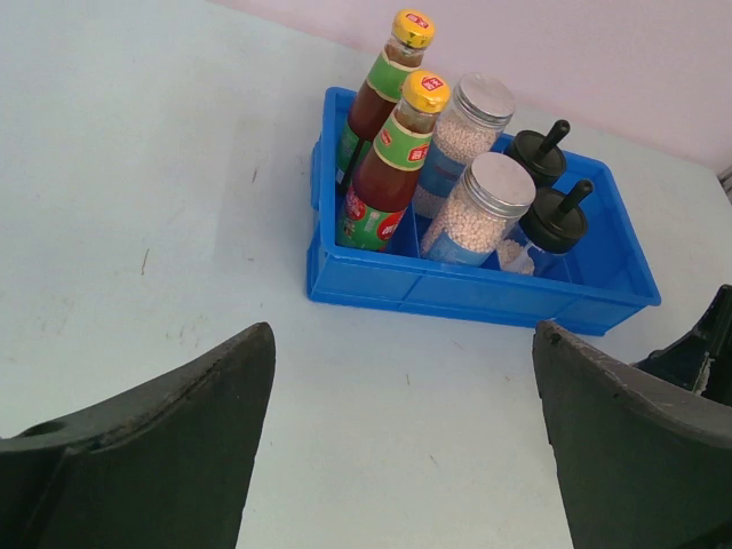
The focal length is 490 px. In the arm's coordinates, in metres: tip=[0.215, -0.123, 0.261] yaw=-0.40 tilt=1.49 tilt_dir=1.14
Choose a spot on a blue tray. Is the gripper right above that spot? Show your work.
Blue tray: at (451, 294)
Spot straight below the gripper: (268, 493)
Offset right in the picture ≈ 0.130 m
Offset up in the picture ≈ 0.170 m
Picture right, in the arm's axes = (cos(yaw), sin(yaw)) = (cos(-0.40), sin(-0.40)) = (0.921, -0.389)
Picture up, in the arm's axes = (-sin(yaw), cos(yaw)) = (0.389, 0.921)
Move = offset right × picture right + offset up × picture up = 0.130 × (0.921, -0.389) + 0.170 × (0.389, 0.921) = (0.186, 0.106) m
Target = tip + move = (0.215, -0.123) + (0.186, 0.106) = (0.401, -0.017) m
Distance to move = √(0.186² + 0.106²) = 0.214 m
Lined up (within 0.02 m)? 0.214 ≥ 0.02, so no
